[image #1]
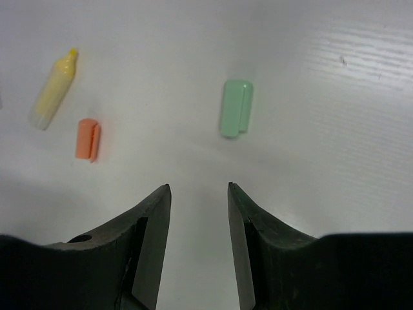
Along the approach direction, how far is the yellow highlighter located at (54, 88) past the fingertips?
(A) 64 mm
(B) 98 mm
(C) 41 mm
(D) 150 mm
(D)
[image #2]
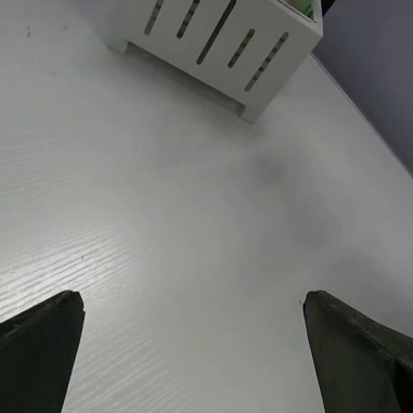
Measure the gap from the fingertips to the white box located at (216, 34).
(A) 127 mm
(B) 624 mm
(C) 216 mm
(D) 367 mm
(D)
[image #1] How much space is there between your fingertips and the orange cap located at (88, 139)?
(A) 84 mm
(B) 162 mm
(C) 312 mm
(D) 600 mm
(B)
